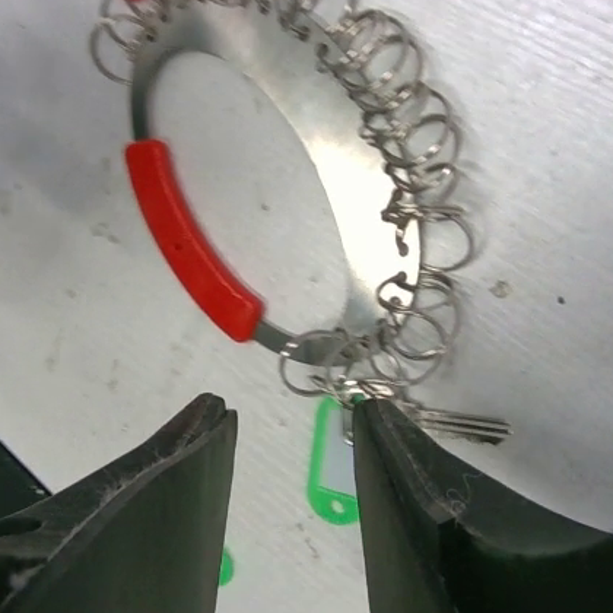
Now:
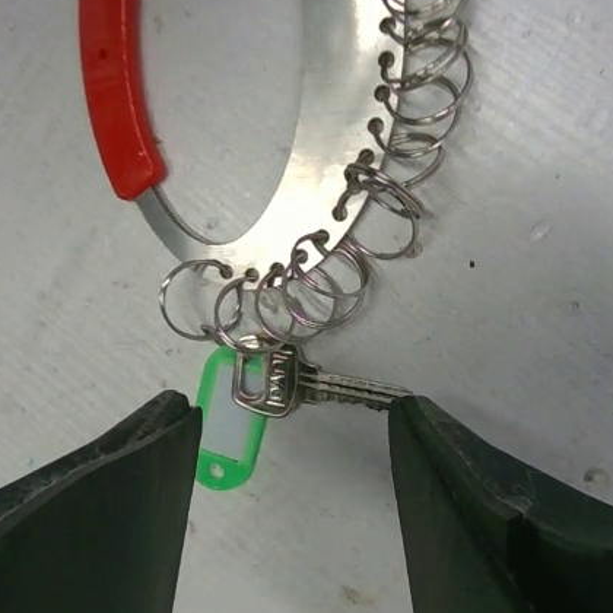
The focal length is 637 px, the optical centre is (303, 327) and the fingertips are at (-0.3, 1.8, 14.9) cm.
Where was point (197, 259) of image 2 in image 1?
[304, 334]
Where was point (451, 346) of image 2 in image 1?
[547, 380]
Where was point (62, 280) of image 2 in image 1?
[191, 334]
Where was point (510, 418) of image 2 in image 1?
[612, 447]
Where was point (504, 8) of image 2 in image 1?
[570, 57]
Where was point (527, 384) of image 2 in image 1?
out of view
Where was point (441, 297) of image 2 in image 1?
[533, 332]
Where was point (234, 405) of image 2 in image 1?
[344, 444]
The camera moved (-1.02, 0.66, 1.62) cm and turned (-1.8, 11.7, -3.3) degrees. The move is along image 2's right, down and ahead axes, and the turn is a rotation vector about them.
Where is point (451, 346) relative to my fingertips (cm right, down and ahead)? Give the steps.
Match in image 1: (547, 380)
Lens distortion: small
Corrected for the turn = (547, 380) rotated by (1.8, -11.7, 3.3) degrees = (404, 367)
Disparity in x = 404 - 451 = -47 px
Pixels from centre = 404 - 303 = 101 px
Depth = (focal length * move right - pixels from centre * move ahead) / disparity = (637 * (-1.02) - 101 * 1.62) / (-47) = (-649.74 - 163.62) / (-47) = -813.36 / (-47) = 17.3 cm
Right of the camera = (x - centre x) * depth / focal length = (451 - 303) * 17.3 / 637 = 4.0 cm
Down from the camera = (y - centre y) * depth / focal length = (346 - 327) * 17.3 / 637 = 0.5 cm
From the fingertips = (right, down, depth) - fingertips = (4.0, 0.5, 17.3) - (-0.3, 1.8, 14.9) = (4.3, -1.3, 2.4) cm
Between the fingers? no
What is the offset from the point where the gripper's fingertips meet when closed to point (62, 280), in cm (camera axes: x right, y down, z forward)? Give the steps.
Match in image 1: (191, 334)
Lens distortion: small
Corrected for the turn = (191, 334) rotated by (1.8, -11.7, 3.3) degrees = (50, 303)
Disparity in y = 303 - 280 = 23 px
Pixels from centre = 303 - 327 = -24 px
Depth = (focal length * move down - pixels from centre * move ahead) / disparity = (637 * 0.66 - (-24) * 1.62) / 23 = (420.42 - (-38.88)) / 23 = 459.3 / 23 = 20.0 cm
Right of the camera = (x - centre x) * depth / focal length = (62 - 303) * 20.0 / 637 = -7.6 cm
Down from the camera = (y - centre y) * depth / focal length = (280 - 327) * 20.0 / 637 = -1.5 cm
From the fingertips = (right, down, depth) - fingertips = (-7.6, -1.5, 20.0) - (-0.3, 1.8, 14.9) = (-7.3, -3.3, 5.1) cm
Between the fingers? no
